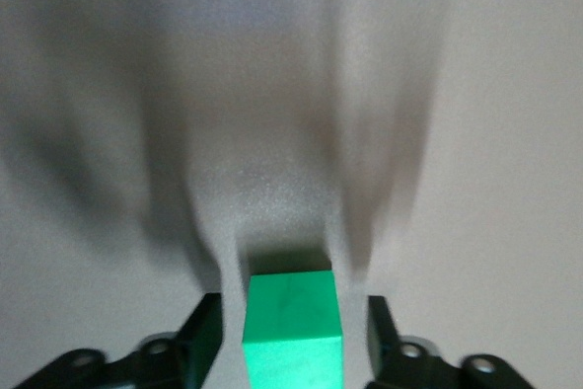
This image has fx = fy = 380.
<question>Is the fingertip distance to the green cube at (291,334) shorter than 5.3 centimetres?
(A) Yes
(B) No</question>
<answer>A</answer>
